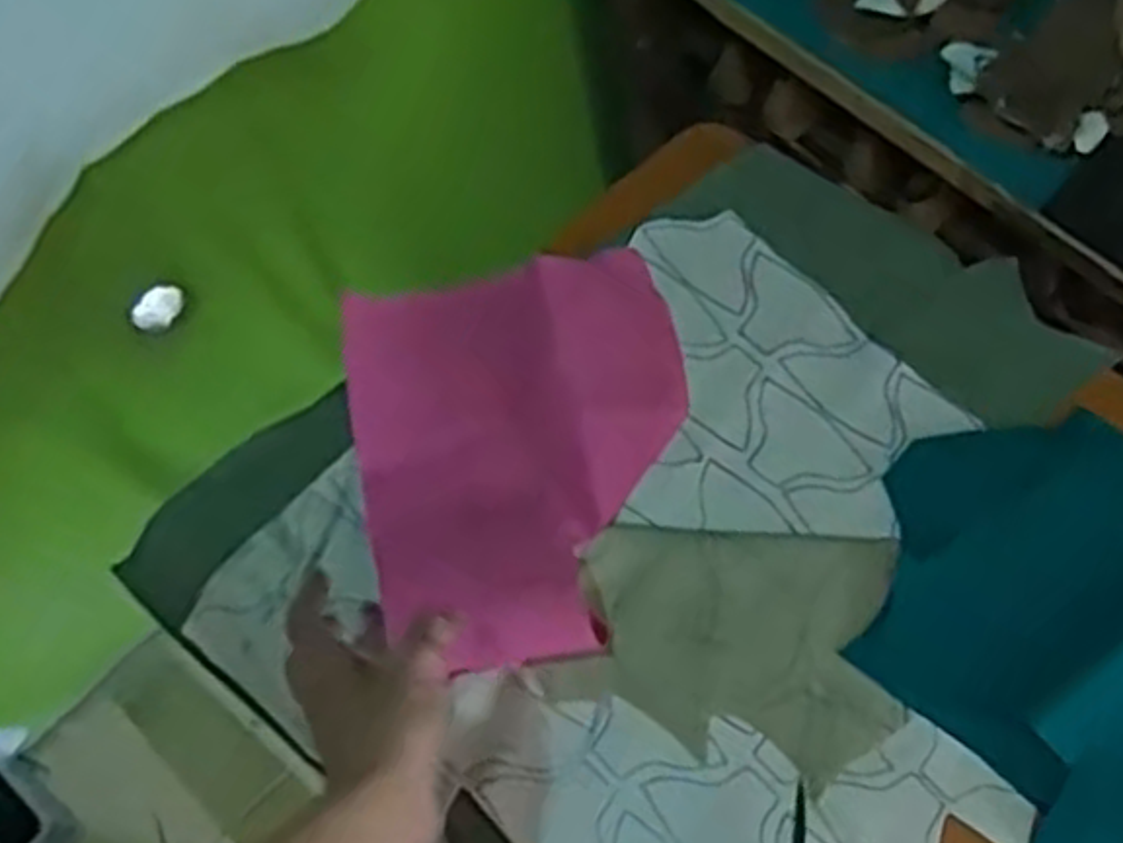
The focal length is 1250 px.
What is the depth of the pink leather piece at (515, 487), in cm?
76.7
